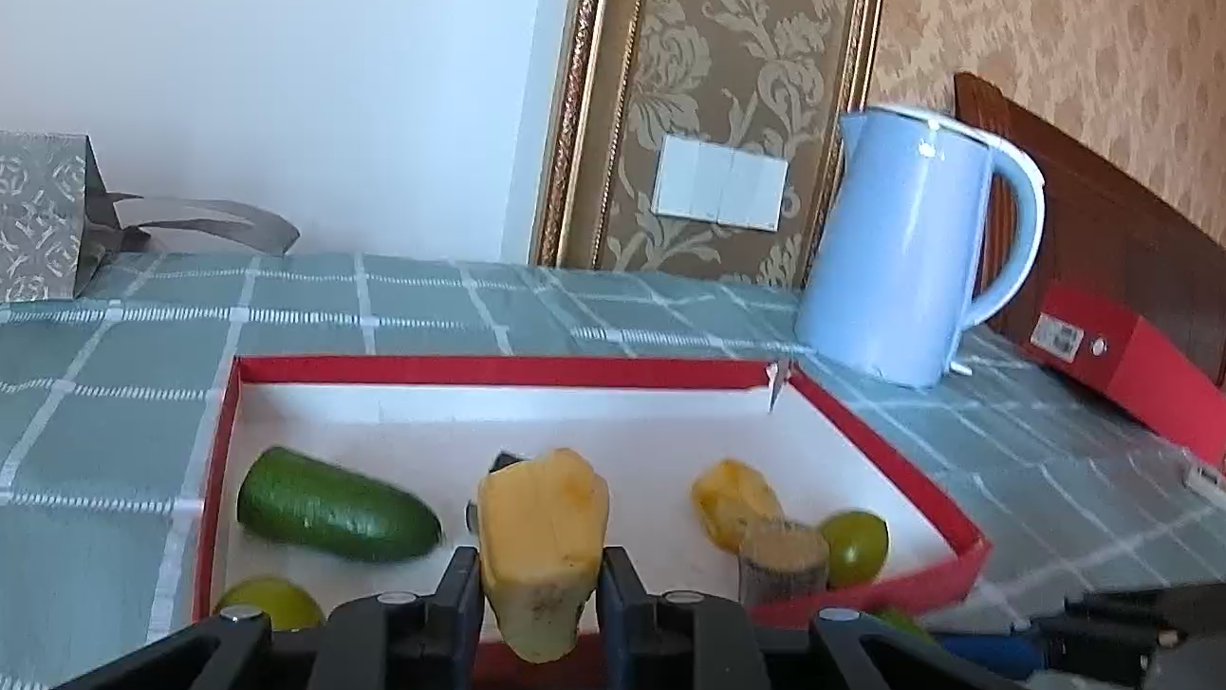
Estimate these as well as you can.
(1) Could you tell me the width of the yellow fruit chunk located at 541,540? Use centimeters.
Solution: Around 2.4 centimeters.
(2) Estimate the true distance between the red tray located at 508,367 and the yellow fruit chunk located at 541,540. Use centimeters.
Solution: Around 23.2 centimeters.
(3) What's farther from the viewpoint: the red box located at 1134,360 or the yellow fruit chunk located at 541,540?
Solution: The red box.
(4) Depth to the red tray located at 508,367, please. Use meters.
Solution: Around 0.365 meters.
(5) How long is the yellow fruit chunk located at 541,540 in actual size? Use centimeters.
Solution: Around 4.2 centimeters.
